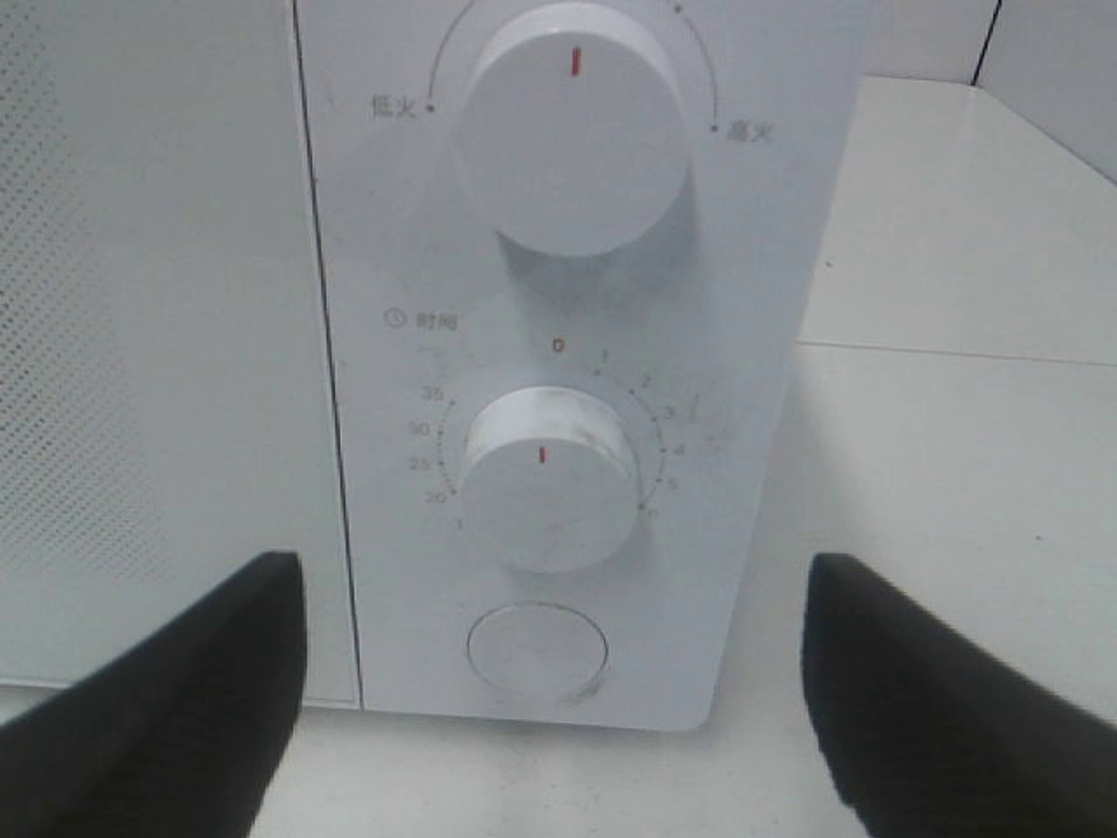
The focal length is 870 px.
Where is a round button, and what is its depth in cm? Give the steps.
Pixel: (571, 131)
Edge pixels: (458, 145), (681, 113)
Size in the image = √((681 - 458)² + (145 - 113)²) = 225 px
Physical size ≈ 3.5 cm
Distance = focal length · physical size / size in the image = 870 · 3.5 / 225 = 13.5 cm
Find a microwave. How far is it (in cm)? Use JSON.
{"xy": [409, 295], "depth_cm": 16.9}
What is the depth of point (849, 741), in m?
0.109
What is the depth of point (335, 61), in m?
0.147
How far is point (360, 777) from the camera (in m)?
0.240
